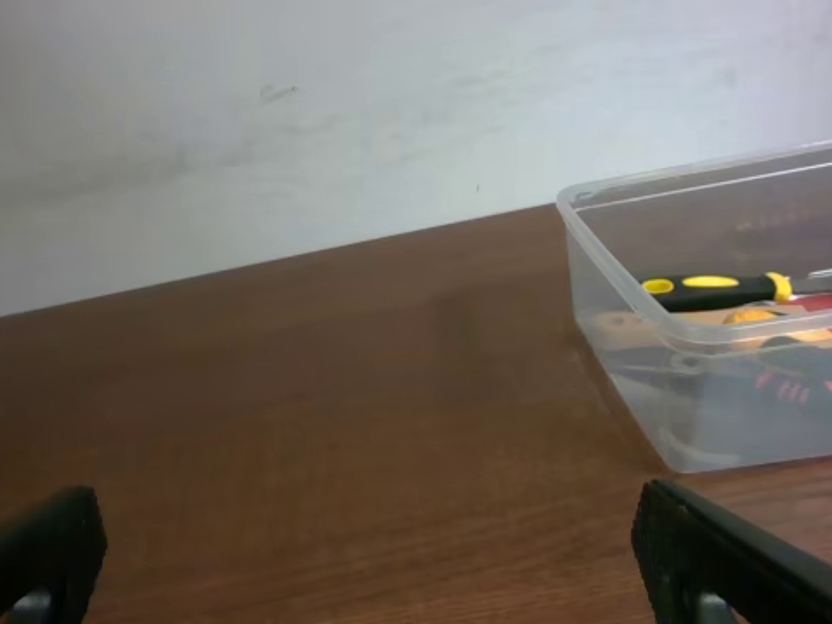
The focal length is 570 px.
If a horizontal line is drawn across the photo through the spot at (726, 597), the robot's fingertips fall above it.
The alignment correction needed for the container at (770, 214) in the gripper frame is 27.6 centimetres to the right and 3.6 centimetres down.
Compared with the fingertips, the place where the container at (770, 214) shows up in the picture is higher.
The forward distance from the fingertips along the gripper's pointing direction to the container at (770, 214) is 30.8 centimetres.
